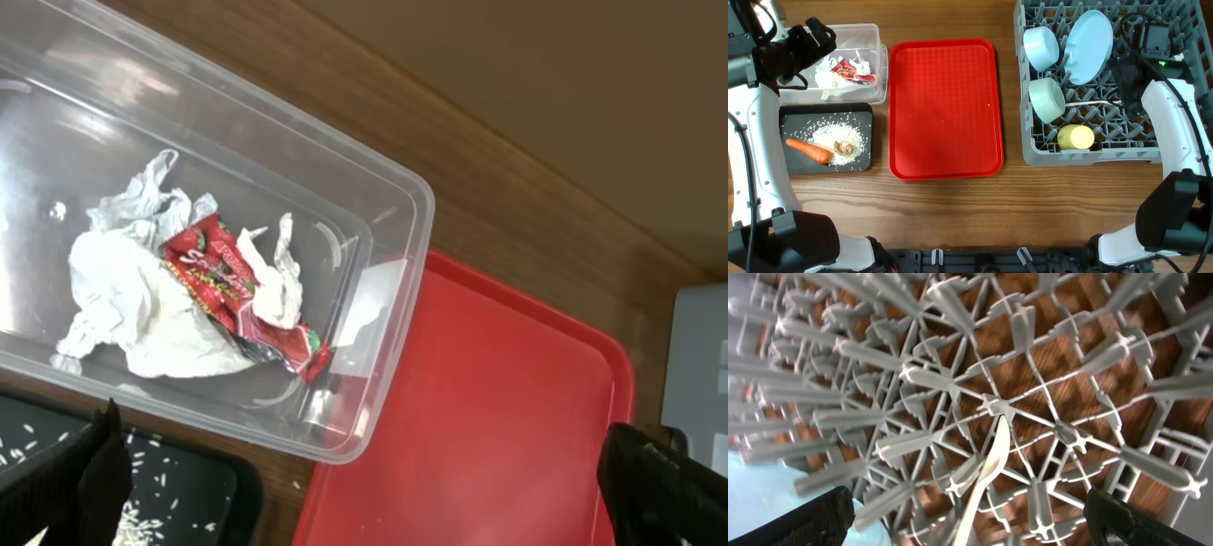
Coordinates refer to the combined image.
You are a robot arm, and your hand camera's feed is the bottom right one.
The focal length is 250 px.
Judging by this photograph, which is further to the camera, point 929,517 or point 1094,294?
point 929,517

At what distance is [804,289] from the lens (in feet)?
0.843

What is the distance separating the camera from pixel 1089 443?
0.202 metres

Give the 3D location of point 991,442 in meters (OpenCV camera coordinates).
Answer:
(0.021, 0.029, 0.219)

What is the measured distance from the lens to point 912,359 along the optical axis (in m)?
0.231

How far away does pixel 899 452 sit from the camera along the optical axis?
17.2 cm

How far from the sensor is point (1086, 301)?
0.669 ft

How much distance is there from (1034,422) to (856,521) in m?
0.155

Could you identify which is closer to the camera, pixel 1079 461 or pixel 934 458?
pixel 1079 461

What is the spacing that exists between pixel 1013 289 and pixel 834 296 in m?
0.179

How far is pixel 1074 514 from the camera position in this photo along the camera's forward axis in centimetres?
20.7

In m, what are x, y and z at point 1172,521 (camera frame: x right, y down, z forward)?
(0.155, 0.085, 0.185)

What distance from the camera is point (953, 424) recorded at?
0.207 m

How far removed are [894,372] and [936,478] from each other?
0.106m

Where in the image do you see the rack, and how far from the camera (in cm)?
[906, 371], 14.7 cm

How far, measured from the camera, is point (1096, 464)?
0.196m

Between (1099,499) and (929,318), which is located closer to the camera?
(1099,499)

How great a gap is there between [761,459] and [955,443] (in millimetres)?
158
